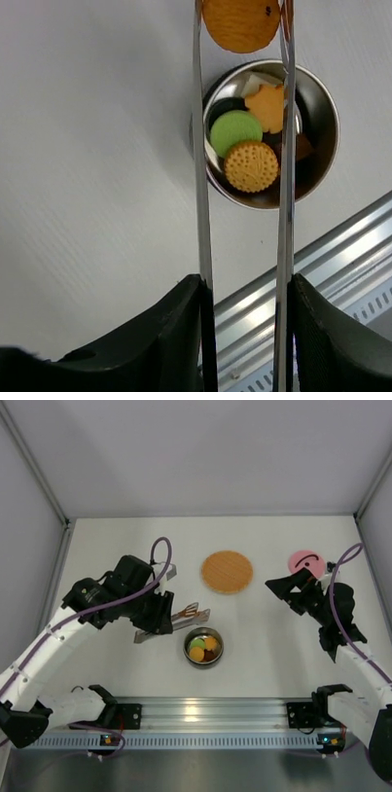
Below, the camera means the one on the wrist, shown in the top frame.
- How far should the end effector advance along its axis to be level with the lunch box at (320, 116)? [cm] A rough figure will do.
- About 21 centimeters.
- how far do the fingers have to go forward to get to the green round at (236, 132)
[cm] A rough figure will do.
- About 19 centimeters.
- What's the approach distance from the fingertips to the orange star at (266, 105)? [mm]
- About 208 millimeters.
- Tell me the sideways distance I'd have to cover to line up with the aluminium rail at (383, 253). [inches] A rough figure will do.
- Right 6 inches.
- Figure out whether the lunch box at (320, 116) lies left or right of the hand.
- Right.
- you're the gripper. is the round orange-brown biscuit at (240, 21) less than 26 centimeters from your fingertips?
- Yes.
